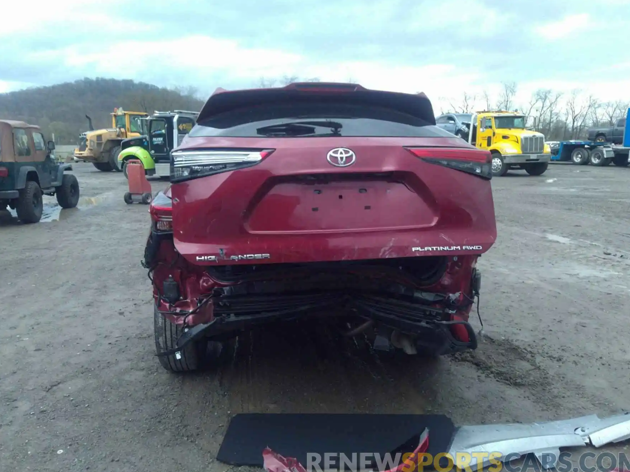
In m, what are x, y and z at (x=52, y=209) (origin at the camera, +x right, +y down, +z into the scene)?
(-6.50, -0.66, 13.58)

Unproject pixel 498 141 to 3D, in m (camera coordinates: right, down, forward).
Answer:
(7.32, -3.79, 21.92)

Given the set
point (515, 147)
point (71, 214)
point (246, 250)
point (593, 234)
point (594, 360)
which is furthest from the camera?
point (515, 147)

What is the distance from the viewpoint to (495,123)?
22339 mm

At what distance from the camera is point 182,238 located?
2.77 meters

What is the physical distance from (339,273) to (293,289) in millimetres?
262

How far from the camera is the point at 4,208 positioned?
11.2m

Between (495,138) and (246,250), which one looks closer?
(246,250)

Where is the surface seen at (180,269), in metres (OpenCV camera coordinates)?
(-0.76, 0.19, 3.09)

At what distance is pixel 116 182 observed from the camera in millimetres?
21443

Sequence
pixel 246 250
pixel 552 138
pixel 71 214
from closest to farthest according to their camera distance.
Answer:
pixel 246 250
pixel 71 214
pixel 552 138

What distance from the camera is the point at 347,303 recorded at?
294 cm

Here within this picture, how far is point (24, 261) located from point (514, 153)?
1829 cm

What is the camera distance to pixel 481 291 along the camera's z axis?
572 cm

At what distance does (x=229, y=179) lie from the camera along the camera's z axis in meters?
2.71

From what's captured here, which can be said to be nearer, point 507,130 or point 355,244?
point 355,244

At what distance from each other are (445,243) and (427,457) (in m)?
1.11

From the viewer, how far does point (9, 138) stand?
10.5 meters

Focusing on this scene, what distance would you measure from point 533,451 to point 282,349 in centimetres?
195

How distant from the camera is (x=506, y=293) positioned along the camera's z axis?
5.69 metres

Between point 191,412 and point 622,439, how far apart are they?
8.00 ft

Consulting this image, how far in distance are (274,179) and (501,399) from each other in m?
2.06

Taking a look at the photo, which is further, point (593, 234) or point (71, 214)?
point (71, 214)
